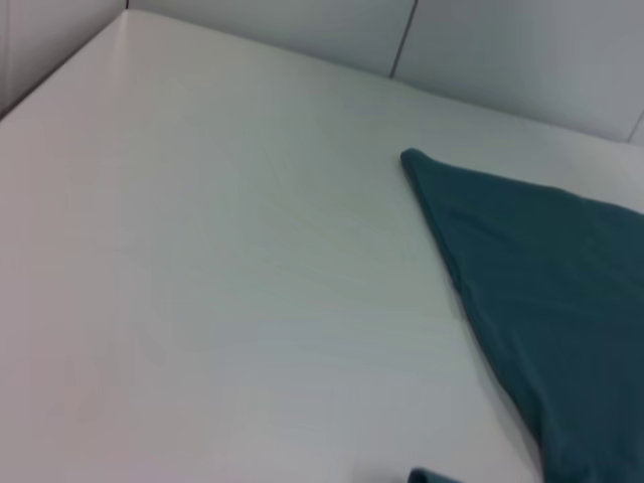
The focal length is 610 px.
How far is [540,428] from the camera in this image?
32.1 cm

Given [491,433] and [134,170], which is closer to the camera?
[491,433]

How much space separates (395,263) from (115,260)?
0.20 metres

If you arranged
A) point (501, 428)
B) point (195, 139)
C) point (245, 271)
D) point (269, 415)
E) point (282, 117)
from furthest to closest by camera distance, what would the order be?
point (282, 117), point (195, 139), point (245, 271), point (501, 428), point (269, 415)

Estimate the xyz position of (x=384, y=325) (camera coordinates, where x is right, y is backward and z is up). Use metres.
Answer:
(0.042, -0.372, -0.048)

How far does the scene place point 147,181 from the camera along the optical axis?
44.2 centimetres

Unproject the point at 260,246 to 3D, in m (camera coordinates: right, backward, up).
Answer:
(-0.037, -0.410, 0.000)

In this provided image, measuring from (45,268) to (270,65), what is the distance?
0.53 metres

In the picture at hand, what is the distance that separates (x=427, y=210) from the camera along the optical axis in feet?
1.74

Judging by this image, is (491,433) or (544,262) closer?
(491,433)

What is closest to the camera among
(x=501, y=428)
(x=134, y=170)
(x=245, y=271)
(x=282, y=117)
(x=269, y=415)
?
(x=269, y=415)

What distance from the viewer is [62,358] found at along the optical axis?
0.915 feet

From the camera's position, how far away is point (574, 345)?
0.41 m

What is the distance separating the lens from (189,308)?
1.095 ft

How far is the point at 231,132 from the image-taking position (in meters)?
0.57

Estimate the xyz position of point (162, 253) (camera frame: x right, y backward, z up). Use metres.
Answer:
(-0.092, -0.371, -0.004)

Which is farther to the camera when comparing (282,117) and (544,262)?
(282,117)

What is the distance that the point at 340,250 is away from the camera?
0.43m

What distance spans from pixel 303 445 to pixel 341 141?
407 mm

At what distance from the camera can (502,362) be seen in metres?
0.36

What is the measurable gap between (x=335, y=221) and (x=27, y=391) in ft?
0.86

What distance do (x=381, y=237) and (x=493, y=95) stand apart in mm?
551

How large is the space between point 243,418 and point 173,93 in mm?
419
